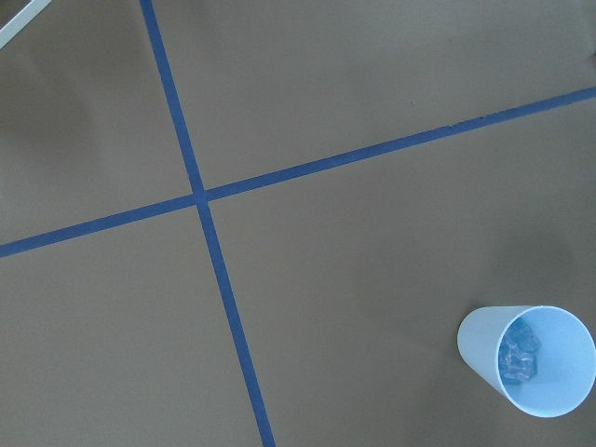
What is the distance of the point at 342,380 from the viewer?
0.371 m

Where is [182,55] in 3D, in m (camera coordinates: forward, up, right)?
(0.376, 0.148, -0.101)

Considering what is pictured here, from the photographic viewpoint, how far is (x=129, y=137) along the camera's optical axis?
1.206 feet

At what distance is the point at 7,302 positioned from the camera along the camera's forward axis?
1.151 ft

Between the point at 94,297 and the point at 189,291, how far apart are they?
0.077m

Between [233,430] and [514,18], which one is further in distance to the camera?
[514,18]

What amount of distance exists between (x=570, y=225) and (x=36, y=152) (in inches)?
18.66

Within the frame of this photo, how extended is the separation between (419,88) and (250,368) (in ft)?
0.946

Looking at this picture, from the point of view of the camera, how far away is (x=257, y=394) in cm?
36.4

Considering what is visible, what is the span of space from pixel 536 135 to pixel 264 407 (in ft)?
1.135

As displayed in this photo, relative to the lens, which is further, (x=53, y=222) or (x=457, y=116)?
(x=457, y=116)

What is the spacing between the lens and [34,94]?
0.363m

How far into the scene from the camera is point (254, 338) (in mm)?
367

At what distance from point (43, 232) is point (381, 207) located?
0.938 ft

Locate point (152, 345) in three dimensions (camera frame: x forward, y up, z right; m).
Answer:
(0.359, -0.099, -0.121)

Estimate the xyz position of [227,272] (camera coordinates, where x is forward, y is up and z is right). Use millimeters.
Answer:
(368, -39, -60)

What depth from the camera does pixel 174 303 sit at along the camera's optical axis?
362 millimetres

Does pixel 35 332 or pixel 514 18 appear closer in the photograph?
pixel 35 332

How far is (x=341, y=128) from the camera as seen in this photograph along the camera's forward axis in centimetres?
38.5

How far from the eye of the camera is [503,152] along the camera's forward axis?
39.7 cm

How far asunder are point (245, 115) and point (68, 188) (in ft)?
0.525
